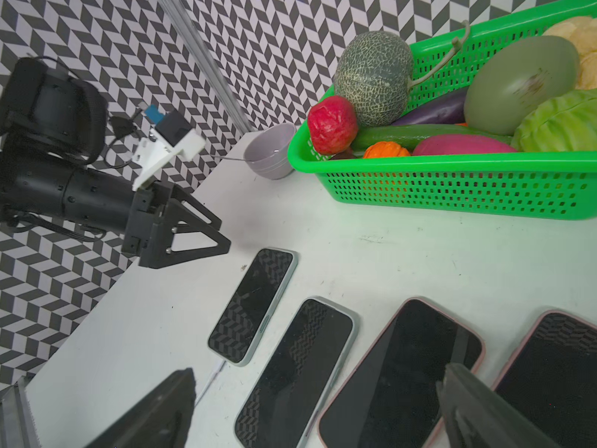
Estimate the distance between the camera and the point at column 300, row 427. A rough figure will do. It's 21 centimeters away.
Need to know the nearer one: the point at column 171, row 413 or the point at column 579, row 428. The point at column 171, row 413 is closest.
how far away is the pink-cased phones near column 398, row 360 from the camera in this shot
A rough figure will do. The camera is 21 centimeters from the pink-cased phones near column 398, row 360.
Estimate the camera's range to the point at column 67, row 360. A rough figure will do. Roughly 42 centimeters from the viewpoint.
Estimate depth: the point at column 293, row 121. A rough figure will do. Estimated at 65 centimeters.
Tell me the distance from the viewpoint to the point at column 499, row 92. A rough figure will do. 26 centimeters, roughly.
